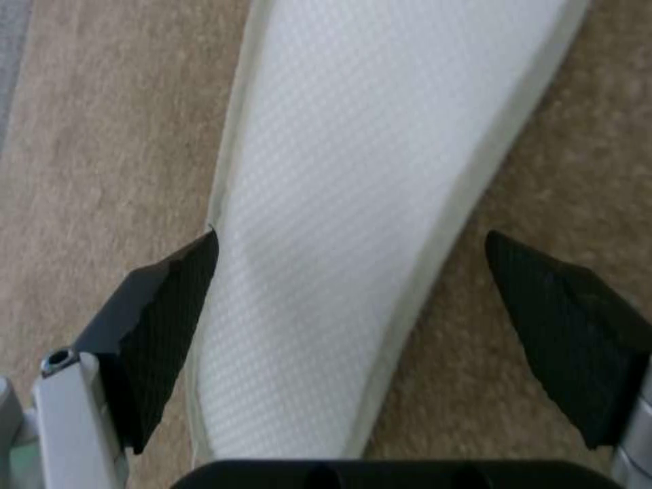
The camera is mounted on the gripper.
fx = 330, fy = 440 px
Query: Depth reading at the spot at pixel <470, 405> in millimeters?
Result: 125 mm
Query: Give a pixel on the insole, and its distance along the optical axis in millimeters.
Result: <339, 237>, 150 mm
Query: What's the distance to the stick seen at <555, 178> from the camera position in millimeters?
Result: This image doesn't seem to have a stick in it.
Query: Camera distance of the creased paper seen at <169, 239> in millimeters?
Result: I don't see the creased paper anywhere in the frame.
